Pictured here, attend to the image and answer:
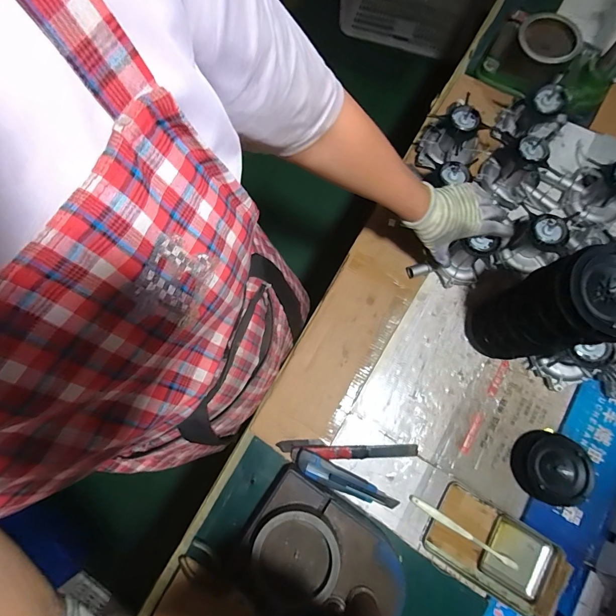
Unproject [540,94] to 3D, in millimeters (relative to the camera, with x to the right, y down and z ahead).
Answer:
(422, -388, 623)

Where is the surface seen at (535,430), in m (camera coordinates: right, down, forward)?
(0.388, 0.209, 0.584)

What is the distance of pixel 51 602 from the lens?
0.382 metres

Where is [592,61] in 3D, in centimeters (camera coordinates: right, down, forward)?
(57.6, -49.9, 69.5)

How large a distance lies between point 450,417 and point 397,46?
1.793 metres

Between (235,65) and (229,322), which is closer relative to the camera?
(235,65)

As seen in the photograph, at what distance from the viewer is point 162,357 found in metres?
0.211

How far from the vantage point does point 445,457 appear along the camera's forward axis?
23.22 inches

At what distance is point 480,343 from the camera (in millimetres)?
597

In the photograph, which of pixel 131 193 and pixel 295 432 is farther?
pixel 295 432

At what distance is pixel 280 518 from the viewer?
19.78 inches

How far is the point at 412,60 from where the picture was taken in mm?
1649

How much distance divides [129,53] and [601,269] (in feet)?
1.534

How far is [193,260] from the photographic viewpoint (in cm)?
19.7

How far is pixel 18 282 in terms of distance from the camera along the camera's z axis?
0.471ft

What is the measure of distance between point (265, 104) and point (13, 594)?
520mm

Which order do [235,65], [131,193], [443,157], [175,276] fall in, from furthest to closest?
[443,157] → [235,65] → [175,276] → [131,193]

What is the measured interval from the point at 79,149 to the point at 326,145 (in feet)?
0.891

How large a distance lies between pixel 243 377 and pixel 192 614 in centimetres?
45.5

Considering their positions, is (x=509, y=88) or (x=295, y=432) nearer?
(x=295, y=432)

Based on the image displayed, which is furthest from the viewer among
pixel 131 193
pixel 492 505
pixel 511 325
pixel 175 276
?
pixel 492 505

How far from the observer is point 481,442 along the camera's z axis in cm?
59.5

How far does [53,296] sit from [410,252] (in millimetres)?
620
